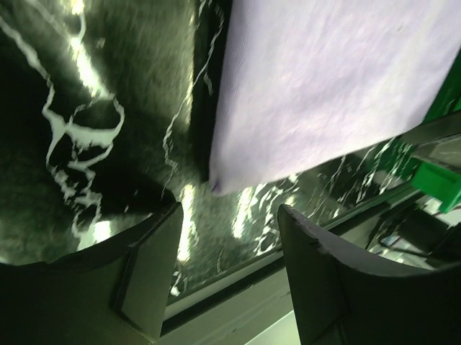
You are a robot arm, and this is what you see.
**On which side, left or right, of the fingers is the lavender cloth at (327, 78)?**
Right, as far as I can tell.

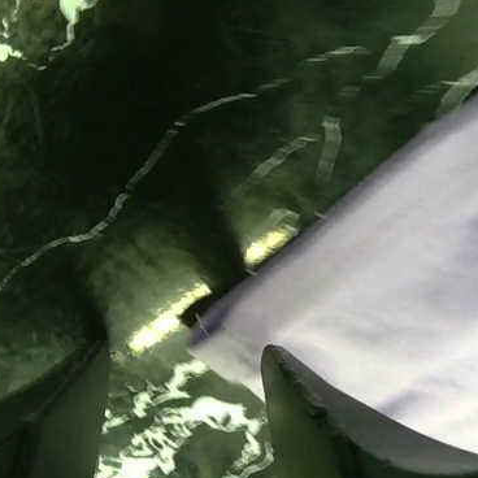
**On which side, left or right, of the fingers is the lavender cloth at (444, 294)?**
Right, as far as I can tell.

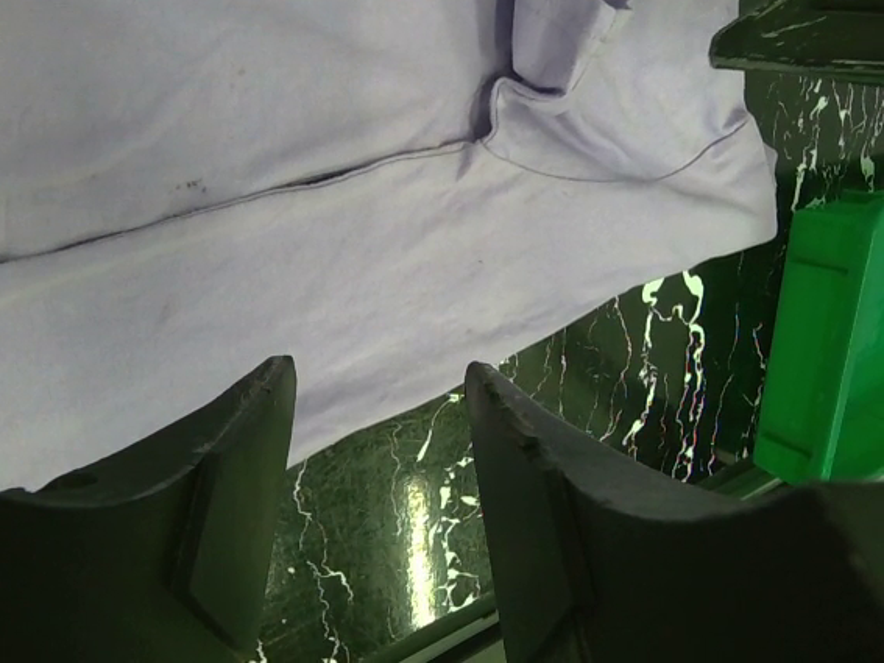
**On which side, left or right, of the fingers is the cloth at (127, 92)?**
Left, as far as I can tell.

